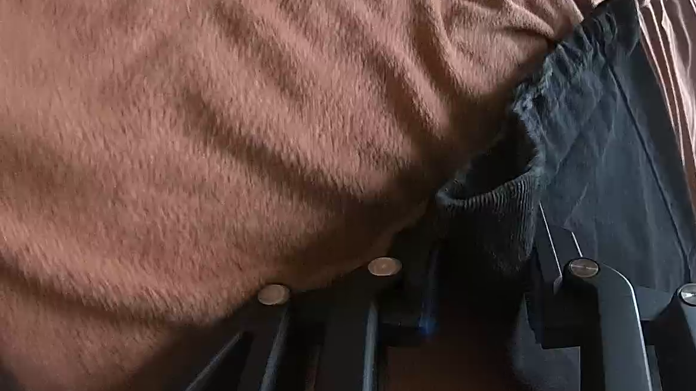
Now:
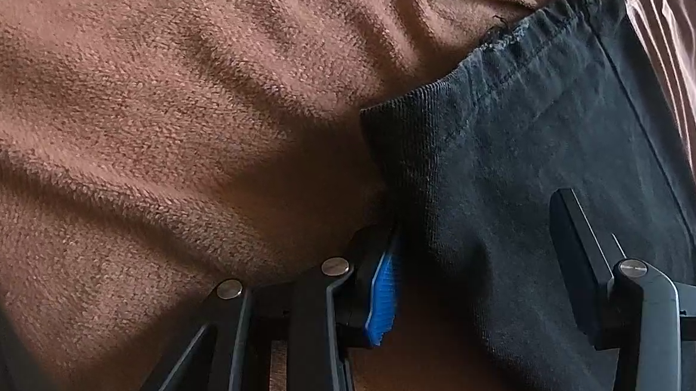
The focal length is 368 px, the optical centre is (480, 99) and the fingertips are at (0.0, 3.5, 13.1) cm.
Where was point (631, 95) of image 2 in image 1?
[639, 122]
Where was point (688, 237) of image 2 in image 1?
[682, 257]
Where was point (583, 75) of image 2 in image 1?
[596, 112]
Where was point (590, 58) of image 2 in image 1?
[603, 90]
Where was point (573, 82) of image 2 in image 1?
[588, 122]
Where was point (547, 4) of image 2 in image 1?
[566, 37]
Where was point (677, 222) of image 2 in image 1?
[673, 244]
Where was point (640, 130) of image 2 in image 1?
[646, 158]
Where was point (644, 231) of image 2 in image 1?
[646, 259]
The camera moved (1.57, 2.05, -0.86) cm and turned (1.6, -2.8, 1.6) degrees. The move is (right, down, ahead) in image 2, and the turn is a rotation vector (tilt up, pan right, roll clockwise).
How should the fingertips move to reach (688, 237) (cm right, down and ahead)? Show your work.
Match in image 1: (682, 257)
Lens distortion: too large to triangulate
Estimated depth ~ 26.1 cm
Right of the camera ~ 17.7 cm
Down from the camera ~ 11.7 cm
Offset = (right, down, depth) - fingertips = (17.7, 11.7, 26.1) - (0.0, 3.5, 13.1) = (17.7, 8.2, 13.0) cm
Would the fingertips close on that exact spot? no
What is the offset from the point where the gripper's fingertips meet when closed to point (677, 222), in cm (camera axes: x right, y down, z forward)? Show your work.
Match in image 1: (673, 244)
Lens distortion: too large to triangulate
Estimated depth ~ 25.5 cm
Right of the camera ~ 16.0 cm
Down from the camera ~ 9.9 cm
Offset = (right, down, depth) - fingertips = (16.0, 9.9, 25.5) - (0.0, 3.5, 13.1) = (16.0, 6.4, 12.4) cm
Would the fingertips close on that exact spot? no
